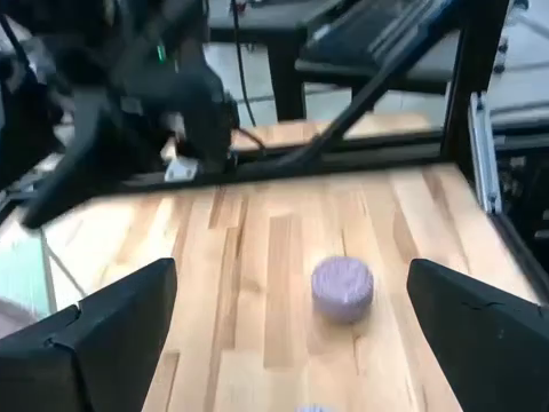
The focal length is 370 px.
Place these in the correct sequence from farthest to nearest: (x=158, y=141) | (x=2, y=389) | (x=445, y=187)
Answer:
(x=445, y=187) > (x=158, y=141) > (x=2, y=389)

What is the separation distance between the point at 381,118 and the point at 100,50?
540 mm

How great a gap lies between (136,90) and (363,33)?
2.237 feet

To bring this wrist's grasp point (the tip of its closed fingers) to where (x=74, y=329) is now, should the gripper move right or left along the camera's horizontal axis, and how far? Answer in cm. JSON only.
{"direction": "left", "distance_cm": 4.1}

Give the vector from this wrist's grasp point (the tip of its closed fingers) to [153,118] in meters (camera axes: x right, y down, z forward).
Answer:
(-0.072, -0.068, 0.090)

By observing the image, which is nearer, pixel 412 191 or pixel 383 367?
pixel 383 367

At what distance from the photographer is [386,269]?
42.3cm

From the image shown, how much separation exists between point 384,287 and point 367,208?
0.131 metres

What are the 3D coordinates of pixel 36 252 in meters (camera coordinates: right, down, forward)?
(-0.208, 0.040, 0.312)

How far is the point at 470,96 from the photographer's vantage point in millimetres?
488

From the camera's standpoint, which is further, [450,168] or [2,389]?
[450,168]

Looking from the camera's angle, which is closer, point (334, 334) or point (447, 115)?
point (334, 334)

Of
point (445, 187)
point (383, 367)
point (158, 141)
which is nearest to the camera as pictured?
point (158, 141)

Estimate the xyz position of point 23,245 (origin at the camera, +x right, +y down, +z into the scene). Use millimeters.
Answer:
(-226, 36, 321)

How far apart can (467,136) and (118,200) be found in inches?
20.99

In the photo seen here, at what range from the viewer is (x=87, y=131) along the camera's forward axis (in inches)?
7.46

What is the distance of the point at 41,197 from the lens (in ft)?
0.599

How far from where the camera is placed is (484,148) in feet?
1.589

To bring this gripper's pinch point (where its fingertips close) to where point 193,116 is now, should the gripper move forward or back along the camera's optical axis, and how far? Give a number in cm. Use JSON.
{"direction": "forward", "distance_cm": 7.9}

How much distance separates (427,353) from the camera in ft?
1.130

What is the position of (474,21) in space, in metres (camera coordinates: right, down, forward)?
(0.225, -0.208, 0.424)

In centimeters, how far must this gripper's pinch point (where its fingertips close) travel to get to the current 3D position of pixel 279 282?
32.6

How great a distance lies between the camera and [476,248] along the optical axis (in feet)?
1.409

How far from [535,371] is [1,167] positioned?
26.0 cm

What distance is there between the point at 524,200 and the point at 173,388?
0.561m

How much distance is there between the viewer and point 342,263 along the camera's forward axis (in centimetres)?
38.6

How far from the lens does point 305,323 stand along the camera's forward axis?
38.3 centimetres
